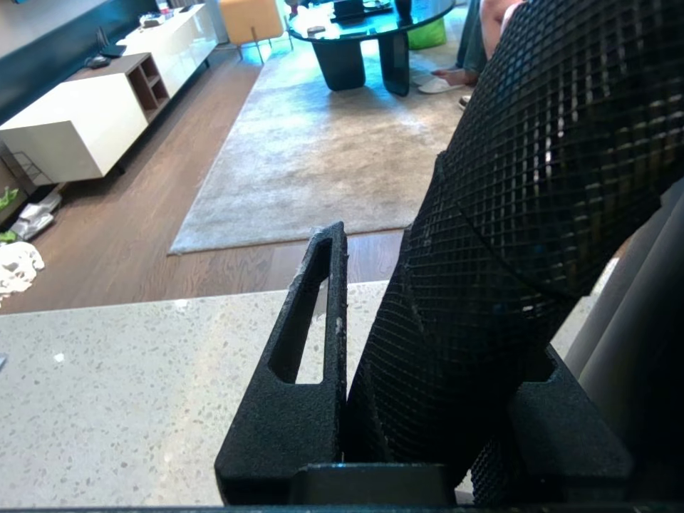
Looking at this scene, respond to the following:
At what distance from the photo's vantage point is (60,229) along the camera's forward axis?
2174 mm

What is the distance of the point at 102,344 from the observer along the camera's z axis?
1.134 ft

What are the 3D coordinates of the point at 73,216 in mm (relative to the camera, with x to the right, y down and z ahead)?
(-1310, -196, 2247)

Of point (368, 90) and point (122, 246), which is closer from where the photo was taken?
point (122, 246)

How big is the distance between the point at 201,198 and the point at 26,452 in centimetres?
195.8

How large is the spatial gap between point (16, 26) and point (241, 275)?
6.437ft

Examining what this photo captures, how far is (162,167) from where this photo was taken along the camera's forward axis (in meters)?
2.489

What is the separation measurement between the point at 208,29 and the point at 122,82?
1547 millimetres

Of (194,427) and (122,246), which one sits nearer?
(194,427)

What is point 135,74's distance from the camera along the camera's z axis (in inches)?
104.29

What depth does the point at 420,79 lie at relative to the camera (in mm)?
2720

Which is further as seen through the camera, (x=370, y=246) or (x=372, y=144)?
(x=372, y=144)

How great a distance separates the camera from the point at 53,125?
209.1cm

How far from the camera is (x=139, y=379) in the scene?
0.314 meters

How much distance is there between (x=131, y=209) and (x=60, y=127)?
0.467 metres

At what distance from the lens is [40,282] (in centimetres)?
187.0

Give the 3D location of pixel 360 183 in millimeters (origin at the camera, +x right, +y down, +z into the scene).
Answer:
(81, -321, 2010)
